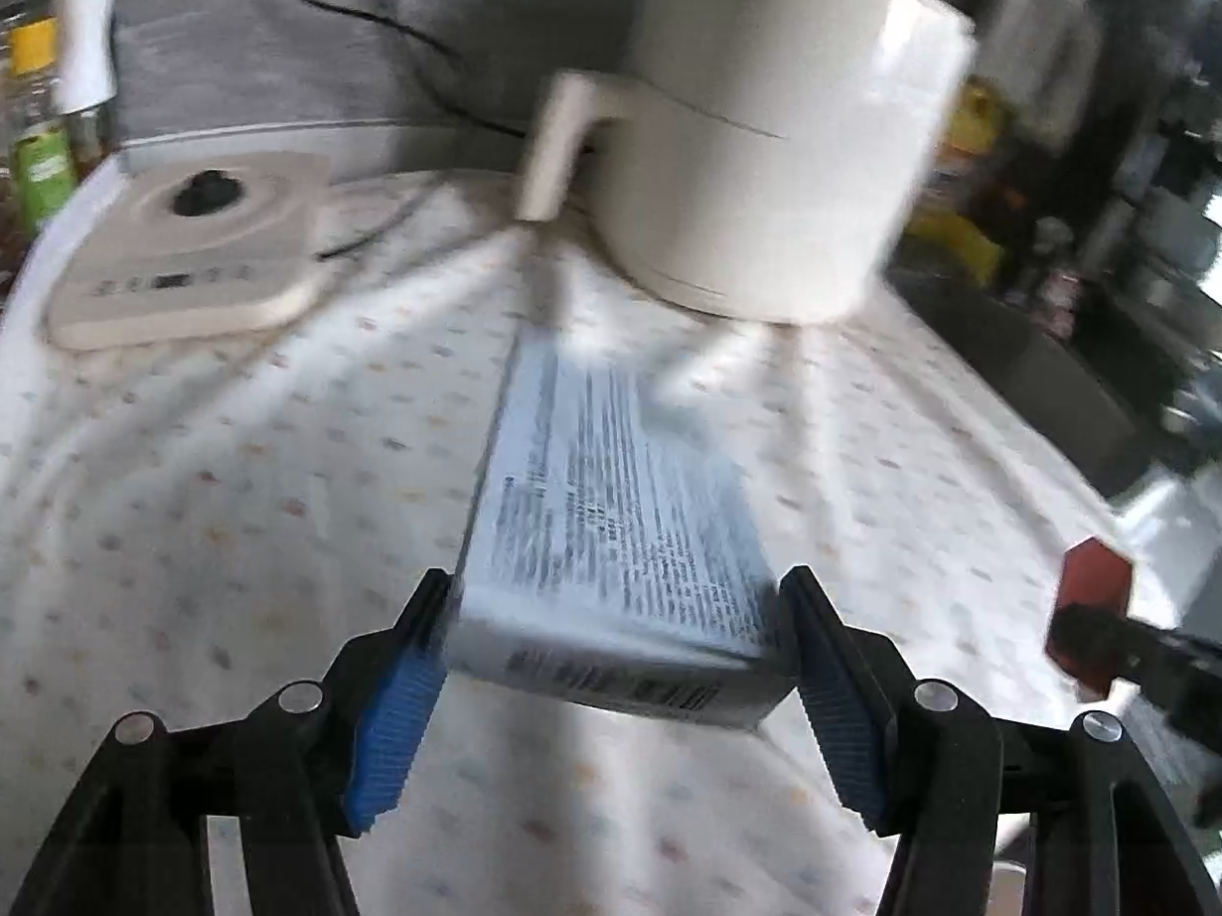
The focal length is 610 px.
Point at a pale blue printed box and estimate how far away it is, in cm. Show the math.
Pixel: (607, 534)
Opposite edges: (475, 493), (767, 564)
Span in the image = √((767 − 475)² + (564 − 493)²) = 301 px
Physical span ≈ 5.8 cm
Distance = focal length × physical span / span in the image = 610 × 5.8 / 301 = 11.8 cm
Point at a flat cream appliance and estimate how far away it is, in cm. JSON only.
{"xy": [190, 255], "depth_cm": 29.0}
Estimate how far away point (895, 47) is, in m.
0.274
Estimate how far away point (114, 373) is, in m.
0.243
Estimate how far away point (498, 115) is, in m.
0.475
